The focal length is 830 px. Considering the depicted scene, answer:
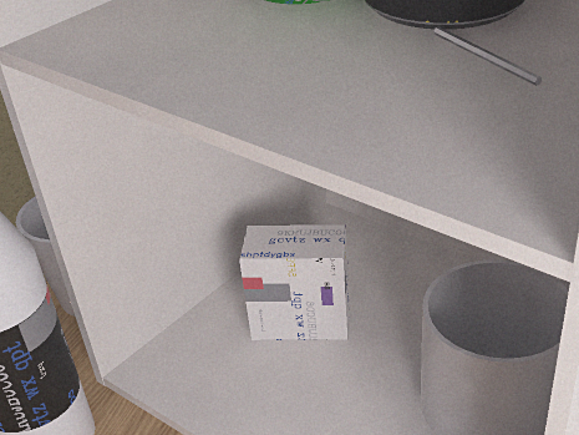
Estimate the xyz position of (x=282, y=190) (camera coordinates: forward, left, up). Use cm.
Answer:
(65.1, 0.6, 2.1)

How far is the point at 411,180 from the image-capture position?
0.305m

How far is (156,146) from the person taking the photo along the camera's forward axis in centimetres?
53.2

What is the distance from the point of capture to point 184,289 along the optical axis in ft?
1.961

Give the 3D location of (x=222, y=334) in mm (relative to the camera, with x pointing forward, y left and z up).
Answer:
(584, 47, -82)

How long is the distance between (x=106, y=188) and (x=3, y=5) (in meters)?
0.125

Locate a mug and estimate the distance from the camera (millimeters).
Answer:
(492, 325), 528 millimeters

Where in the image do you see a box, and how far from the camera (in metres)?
(296, 282), 0.542 metres

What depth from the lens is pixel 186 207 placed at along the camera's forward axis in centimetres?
57.2

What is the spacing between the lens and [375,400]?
1.711 feet

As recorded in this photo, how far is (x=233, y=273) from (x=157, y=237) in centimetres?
9.4

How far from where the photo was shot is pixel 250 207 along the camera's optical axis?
627 millimetres

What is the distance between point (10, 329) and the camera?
1.462ft

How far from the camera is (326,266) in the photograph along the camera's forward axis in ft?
1.745
